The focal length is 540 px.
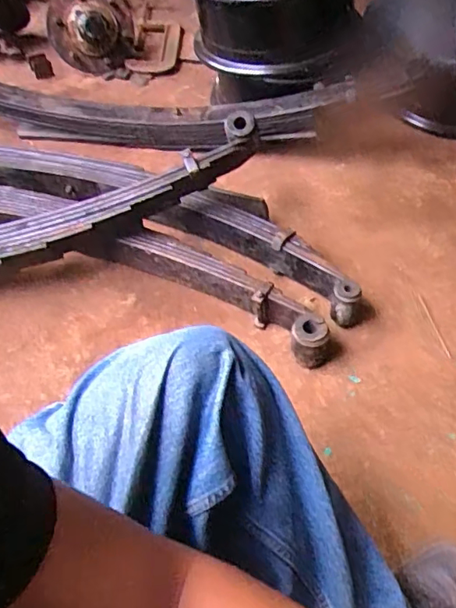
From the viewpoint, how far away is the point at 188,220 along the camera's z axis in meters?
1.110

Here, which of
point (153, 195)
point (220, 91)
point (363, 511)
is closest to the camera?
point (363, 511)

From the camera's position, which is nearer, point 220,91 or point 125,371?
point 125,371

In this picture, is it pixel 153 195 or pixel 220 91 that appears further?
pixel 220 91

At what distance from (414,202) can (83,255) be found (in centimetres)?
72.1

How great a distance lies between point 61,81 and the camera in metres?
1.550

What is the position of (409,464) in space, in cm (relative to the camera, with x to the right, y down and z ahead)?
(28.6, 25.2, 84.4)

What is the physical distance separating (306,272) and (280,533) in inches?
22.24

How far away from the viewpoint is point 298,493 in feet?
1.836

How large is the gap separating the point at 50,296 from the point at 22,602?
85.9cm

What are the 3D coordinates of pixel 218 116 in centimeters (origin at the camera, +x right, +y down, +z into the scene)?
(-2.2, -44.1, 124.7)

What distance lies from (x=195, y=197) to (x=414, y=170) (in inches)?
20.77

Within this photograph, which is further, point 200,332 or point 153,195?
point 153,195

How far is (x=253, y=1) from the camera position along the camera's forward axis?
3.650 ft

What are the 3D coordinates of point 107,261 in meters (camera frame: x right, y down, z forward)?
(-0.247, -0.090, 1.129)

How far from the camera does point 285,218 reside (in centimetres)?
118.2

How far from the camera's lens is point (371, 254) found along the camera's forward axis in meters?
1.104

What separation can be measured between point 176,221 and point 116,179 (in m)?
0.172

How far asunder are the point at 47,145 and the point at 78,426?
3.521 ft

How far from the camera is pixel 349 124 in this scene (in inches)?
47.34

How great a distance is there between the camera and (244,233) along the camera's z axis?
1.066 m

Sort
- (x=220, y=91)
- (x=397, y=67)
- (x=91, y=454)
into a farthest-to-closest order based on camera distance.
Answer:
(x=220, y=91), (x=397, y=67), (x=91, y=454)

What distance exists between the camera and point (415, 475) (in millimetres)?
836
